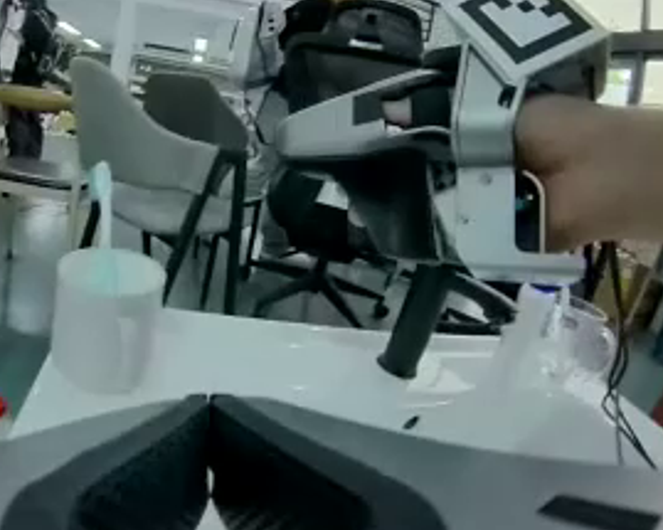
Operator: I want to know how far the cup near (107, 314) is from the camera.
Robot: 0.216 m
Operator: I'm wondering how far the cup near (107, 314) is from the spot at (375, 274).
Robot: 2.080 m
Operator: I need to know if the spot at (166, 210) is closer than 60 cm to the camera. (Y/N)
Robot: N
